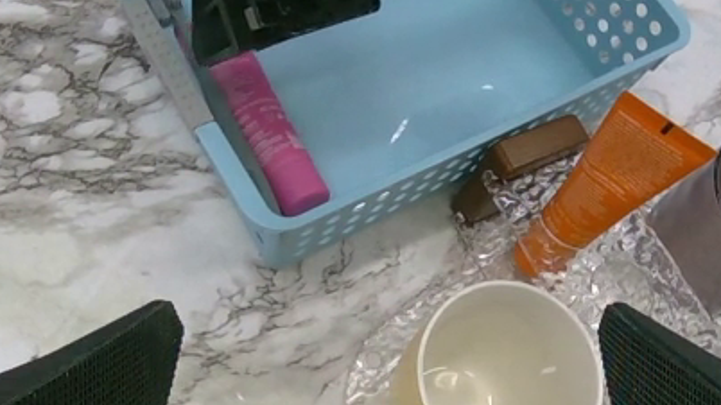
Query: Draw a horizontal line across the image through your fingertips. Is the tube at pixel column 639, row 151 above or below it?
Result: In the image, the tube at pixel column 639, row 151 is above the fingertips.
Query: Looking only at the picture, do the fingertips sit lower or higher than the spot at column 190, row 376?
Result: The fingertips are higher in the picture.
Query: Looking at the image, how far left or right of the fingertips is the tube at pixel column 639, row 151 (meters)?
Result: Best guess: 0.101 m right.
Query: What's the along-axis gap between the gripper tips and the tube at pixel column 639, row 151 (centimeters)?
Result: I'd say 13.9 cm.
